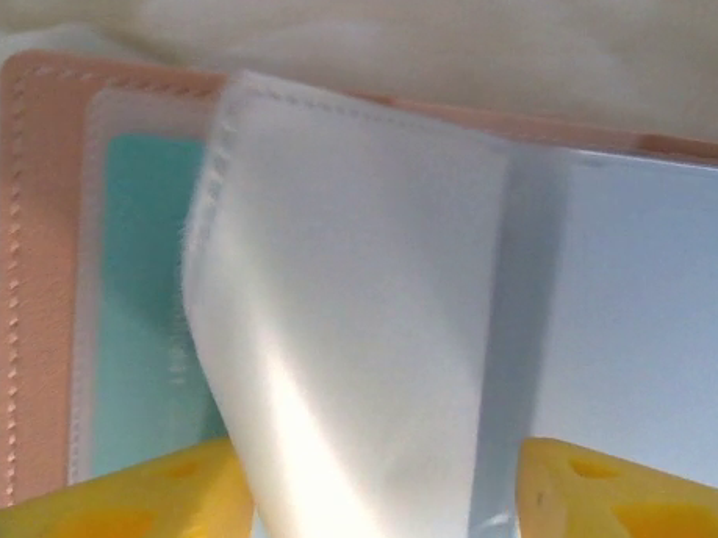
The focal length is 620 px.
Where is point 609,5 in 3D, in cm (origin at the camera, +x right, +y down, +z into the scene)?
(4.3, -4.5, 10.2)

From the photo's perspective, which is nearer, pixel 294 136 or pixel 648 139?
pixel 294 136

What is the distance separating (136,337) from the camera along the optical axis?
9.8cm

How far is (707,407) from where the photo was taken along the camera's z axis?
0.371 feet

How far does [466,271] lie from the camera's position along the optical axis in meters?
0.10

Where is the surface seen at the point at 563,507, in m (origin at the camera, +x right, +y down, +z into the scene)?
(0.024, 0.028, 0.073)

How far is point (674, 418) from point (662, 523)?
0.05 m

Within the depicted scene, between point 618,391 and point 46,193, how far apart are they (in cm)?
10.2

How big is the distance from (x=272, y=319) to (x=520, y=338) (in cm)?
4.6

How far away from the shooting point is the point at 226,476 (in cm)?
8.1

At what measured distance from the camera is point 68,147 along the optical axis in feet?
0.31

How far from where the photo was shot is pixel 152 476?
0.08 meters

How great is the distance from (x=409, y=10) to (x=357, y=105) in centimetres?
2.1

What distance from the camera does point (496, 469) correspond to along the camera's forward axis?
0.363 feet

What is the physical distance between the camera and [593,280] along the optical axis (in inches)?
4.19

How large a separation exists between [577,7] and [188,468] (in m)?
0.09

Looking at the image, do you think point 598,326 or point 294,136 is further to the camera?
point 598,326

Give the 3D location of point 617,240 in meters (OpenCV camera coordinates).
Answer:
(0.045, -0.005, 0.106)

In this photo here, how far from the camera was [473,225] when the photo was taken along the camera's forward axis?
0.10 meters
